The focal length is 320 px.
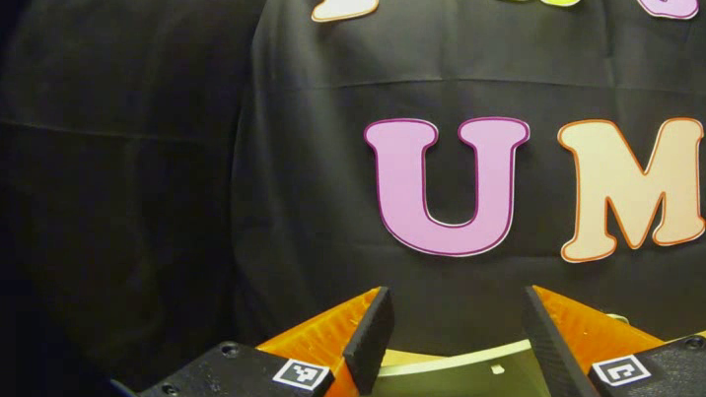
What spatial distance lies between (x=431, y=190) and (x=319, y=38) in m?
0.439

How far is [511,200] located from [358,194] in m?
0.283

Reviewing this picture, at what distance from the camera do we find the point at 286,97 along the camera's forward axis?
65.3 centimetres

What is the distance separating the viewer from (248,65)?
2.258ft

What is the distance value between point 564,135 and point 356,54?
17.23 inches

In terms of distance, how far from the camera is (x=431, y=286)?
58.0cm

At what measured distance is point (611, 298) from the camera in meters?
0.443

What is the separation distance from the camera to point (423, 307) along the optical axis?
59.6 cm

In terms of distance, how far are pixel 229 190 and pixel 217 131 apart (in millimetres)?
154

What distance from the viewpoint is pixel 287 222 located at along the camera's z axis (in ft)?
2.264

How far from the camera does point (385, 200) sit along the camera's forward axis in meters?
0.580

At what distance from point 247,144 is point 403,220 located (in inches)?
15.76

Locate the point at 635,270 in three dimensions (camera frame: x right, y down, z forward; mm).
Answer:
(515, 192, 415)

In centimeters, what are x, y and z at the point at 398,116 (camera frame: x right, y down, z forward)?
(8.0, -16.7, 54.9)

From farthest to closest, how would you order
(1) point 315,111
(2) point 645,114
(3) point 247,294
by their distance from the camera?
1. (3) point 247,294
2. (1) point 315,111
3. (2) point 645,114

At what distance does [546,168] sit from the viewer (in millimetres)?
456

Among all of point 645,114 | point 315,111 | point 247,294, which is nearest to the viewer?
point 645,114

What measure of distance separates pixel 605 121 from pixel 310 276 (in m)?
0.694

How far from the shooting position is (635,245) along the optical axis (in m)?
0.407

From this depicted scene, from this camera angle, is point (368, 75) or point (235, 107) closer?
point (368, 75)

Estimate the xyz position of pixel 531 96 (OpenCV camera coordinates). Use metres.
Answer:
(0.300, -0.198, 0.448)

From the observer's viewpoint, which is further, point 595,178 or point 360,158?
point 360,158

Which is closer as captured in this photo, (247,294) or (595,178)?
(595,178)
